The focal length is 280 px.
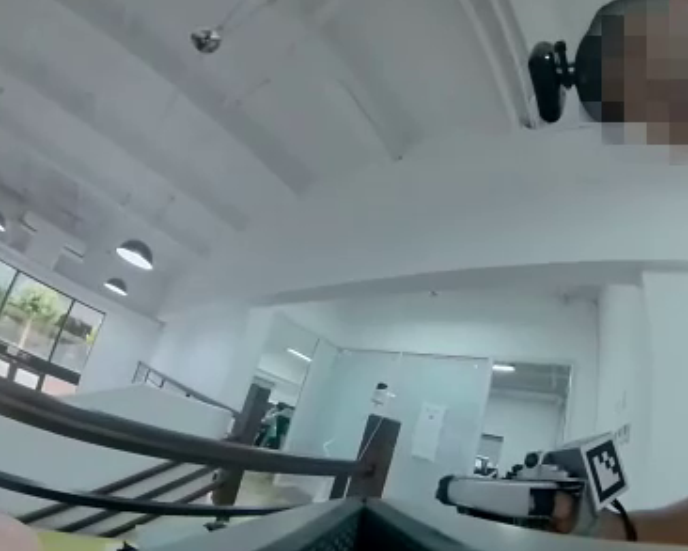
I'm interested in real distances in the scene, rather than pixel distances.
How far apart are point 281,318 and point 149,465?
9.195 feet

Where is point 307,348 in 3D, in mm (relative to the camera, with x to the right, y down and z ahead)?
(-646, 1242, 4758)

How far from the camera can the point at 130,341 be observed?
643.3 cm

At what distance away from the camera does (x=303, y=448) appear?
3.993 m

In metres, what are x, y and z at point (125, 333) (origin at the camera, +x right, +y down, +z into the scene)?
(-5.725, 1.202, 6.391)

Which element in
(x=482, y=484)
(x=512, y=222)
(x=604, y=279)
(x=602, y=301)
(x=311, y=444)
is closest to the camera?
(x=482, y=484)

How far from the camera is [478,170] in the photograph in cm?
206.7

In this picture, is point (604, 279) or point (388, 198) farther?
point (388, 198)

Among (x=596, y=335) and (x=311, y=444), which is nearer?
(x=596, y=335)

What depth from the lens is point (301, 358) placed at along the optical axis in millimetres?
4769

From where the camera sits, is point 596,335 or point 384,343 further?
point 384,343

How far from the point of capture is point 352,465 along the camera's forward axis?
1.220m

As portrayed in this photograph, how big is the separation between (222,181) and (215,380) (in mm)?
2826

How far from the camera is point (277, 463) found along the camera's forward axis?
904mm

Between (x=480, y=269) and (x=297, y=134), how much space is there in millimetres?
2623

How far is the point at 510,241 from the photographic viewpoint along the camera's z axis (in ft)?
5.060

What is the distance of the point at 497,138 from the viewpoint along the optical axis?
7.071ft

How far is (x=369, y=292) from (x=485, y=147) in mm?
1529

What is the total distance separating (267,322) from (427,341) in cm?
227.2

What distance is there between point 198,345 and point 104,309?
13.391 feet

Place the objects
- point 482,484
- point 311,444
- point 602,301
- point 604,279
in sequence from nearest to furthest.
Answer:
point 482,484 → point 604,279 → point 602,301 → point 311,444

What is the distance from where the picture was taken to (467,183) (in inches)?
81.04

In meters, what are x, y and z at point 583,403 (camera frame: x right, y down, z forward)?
(2.548, 1.210, 2.181)
